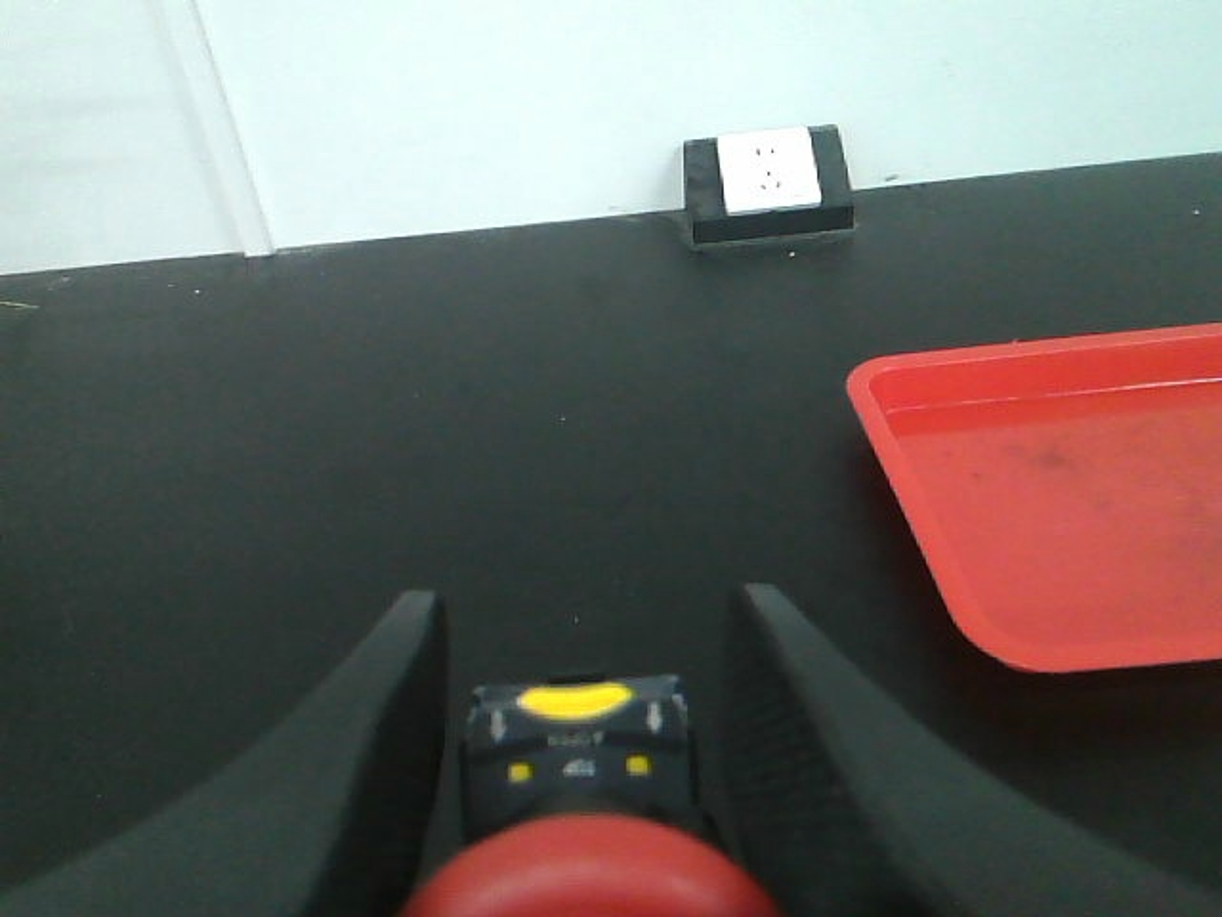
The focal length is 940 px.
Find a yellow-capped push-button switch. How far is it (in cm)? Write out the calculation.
Pixel: (554, 702)
Edge pixels: (520, 706), (629, 699)
Size in pixels = √((629 - 520)² + (706 - 699)²) = 109 px
Real size ≈ 1.2 cm
Distance = focal length · real size / size in pixels = 940 · 1.2 / 109 = 10.3 cm
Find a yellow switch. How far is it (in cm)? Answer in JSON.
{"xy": [638, 765], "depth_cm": 9.8}
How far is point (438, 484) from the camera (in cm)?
61.2
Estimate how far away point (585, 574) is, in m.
0.53
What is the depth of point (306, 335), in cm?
80.5
